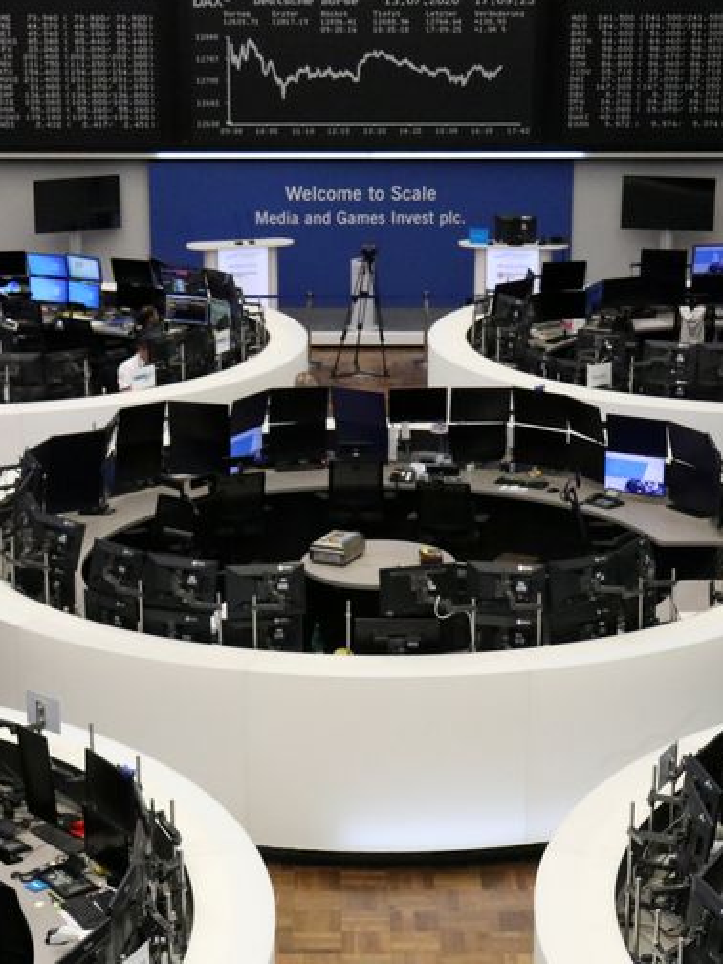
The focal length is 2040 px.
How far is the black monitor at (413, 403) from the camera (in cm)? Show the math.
Endpoints: (387, 405), (447, 405)
True size ~ 38.3 cm
Size in pixels = 447 - 387 = 60 px
Distance = focal length * true size / size in pixels = 2040 * 38.3 / 60 = 1302.2 cm
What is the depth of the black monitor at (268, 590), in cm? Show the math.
Endpoints: (222, 592), (305, 588)
True size ~ 40.4 cm
Size in pixels = sqrt((305 - 222)**2 + (592 - 588)**2) = 83 px
Distance = focal length * true size / size in pixels = 2040 * 40.4 / 83 = 993.0 cm
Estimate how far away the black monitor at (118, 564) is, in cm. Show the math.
Endpoints: (84, 566), (143, 566)
True size ~ 29.5 cm
Size in pixels = 143 - 84 = 59 px
Distance = focal length * true size / size in pixels = 2040 * 29.5 / 59 = 1020.0 cm
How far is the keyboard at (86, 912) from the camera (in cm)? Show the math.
Endpoints: (61, 907), (110, 907)
True size ~ 18.5 cm
Size in pixels = 110 - 61 = 49 px
Distance = focal length * true size / size in pixels = 2040 * 18.5 / 49 = 770.2 cm
